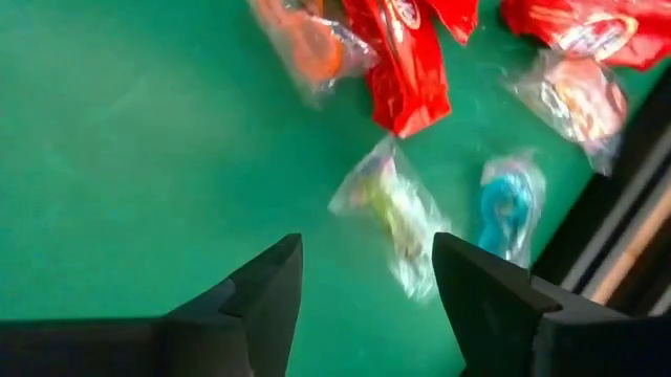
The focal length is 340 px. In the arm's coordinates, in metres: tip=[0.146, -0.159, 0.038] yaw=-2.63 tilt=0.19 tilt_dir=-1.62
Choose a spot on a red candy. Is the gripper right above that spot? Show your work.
Red candy: at (615, 30)
Spot straight below the gripper: (354, 210)
Offset right in the image ≈ 0.107 m
Offset up in the image ≈ 0.079 m
Image right, in the arm's axes = (cos(yaw), sin(yaw)) = (cos(-2.63), sin(-2.63)) = (-0.872, -0.490)
Image up, in the arm's axes = (-sin(yaw), cos(yaw)) = (0.490, -0.872)
Move = offset right × image right + offset up × image up = 0.107 × (-0.872, -0.490) + 0.079 × (0.490, -0.872) = (-0.055, -0.121) m
Goal = tip + move = (0.146, -0.159) + (-0.055, -0.121) = (0.091, -0.280) m
Distance to move = √((-0.055)² + (-0.121)²) = 0.133 m
Lined up (within 0.02 m)? 0.133 ≥ 0.02, so no
